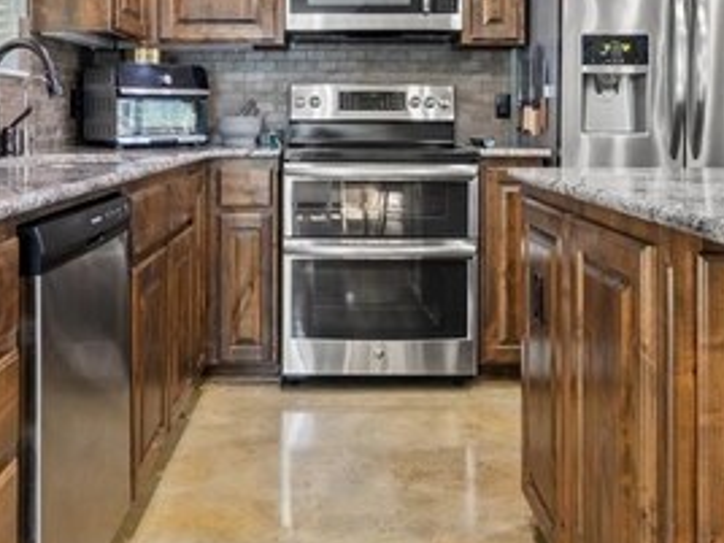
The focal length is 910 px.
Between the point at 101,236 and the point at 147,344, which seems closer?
the point at 101,236

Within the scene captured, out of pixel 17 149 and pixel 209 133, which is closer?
pixel 17 149

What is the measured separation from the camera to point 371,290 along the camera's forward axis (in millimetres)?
3703

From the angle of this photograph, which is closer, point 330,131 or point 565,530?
point 565,530

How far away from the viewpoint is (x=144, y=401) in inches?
93.7

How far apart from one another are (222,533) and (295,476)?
43cm

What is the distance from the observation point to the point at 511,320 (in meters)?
3.80

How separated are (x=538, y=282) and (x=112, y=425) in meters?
1.01

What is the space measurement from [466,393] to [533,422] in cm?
143

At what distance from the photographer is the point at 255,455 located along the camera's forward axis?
9.79 feet

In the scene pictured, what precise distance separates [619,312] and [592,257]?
0.54 feet

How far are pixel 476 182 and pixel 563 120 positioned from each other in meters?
0.42

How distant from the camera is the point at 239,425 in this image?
3.28 metres

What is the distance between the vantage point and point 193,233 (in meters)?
3.28

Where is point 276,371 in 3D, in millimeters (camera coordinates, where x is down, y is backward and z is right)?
(397, -3804, -356)

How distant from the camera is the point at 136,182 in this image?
2274 mm

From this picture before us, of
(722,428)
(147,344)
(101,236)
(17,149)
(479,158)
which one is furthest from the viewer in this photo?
(479,158)

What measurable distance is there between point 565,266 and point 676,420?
0.59 meters

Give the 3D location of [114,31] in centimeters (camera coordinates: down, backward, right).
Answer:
(-94, -341, -97)

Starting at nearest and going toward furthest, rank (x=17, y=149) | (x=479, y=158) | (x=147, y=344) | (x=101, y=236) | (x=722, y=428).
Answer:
(x=722, y=428) < (x=101, y=236) < (x=147, y=344) < (x=17, y=149) < (x=479, y=158)

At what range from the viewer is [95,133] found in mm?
3902

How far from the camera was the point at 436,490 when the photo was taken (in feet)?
8.88

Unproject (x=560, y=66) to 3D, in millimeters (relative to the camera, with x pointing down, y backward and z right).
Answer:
(-825, -3585, 788)
